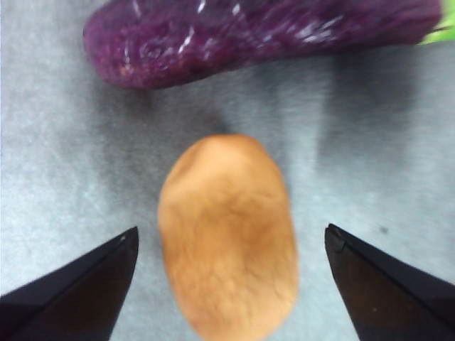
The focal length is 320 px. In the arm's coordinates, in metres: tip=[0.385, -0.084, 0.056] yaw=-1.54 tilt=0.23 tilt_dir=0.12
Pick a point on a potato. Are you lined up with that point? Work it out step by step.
Potato: pixel (227, 238)
Spot straight below the gripper: (232, 236)
Offset right in the image ~ -0.001 m
Offset up in the image ~ 0.004 m
Image right, in the arm's axes = (cos(yaw), sin(yaw)) = (cos(-1.54), sin(-1.54)) = (0.031, -1.000)
Image up, in the arm's axes = (-sin(yaw), cos(yaw)) = (1.000, 0.031)
Move = offset right * image right + offset up * image up = -0.001 * (0.031, -1.000) + 0.004 * (1.000, 0.031) = (0.004, 0.001) m
Goal = tip + move = (0.385, -0.084) + (0.004, 0.001) = (0.389, -0.083) m
Length of the move = sqrt(0.004**2 + 0.001**2) = 0.004 m
Lined up (within 0.02 m)? 0.004 < 0.02, so yes
